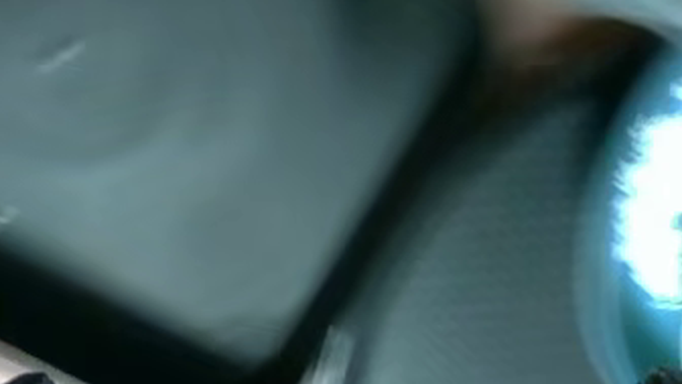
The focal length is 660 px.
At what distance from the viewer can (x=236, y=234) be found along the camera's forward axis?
0.841 ft

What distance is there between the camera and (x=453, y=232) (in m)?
0.254

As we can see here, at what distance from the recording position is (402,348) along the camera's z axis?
0.872 feet

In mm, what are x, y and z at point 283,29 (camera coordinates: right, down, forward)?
(-21, -59, 237)

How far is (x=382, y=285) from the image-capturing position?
0.850 ft

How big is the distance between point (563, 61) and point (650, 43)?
3.0 cm

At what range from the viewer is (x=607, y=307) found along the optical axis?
0.827ft

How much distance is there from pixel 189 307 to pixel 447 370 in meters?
0.106

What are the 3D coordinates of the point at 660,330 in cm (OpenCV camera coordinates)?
(12.4, 5.4, 25.5)

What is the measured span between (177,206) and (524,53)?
0.142m

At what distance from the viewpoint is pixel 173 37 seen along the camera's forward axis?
0.237 m

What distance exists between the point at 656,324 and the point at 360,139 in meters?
0.135

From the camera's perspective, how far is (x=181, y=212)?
254 mm

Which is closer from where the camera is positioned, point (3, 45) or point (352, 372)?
point (3, 45)

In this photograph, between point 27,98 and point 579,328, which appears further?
point 579,328

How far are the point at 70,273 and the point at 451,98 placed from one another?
0.531 feet

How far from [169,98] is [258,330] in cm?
9.7

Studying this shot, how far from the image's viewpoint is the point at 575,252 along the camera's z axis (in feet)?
0.847

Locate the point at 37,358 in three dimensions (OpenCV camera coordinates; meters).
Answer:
(-0.114, 0.062, 0.249)

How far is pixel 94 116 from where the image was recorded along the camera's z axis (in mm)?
245
